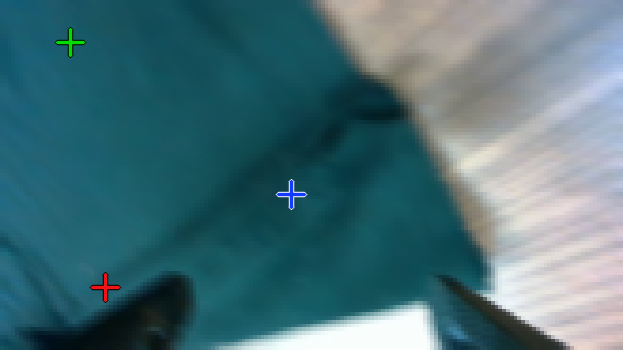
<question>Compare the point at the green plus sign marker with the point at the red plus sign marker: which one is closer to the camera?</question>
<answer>point at the green plus sign marker</answer>
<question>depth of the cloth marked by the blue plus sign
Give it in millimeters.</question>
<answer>162</answer>
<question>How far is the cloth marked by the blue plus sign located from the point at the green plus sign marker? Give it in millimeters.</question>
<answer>154</answer>
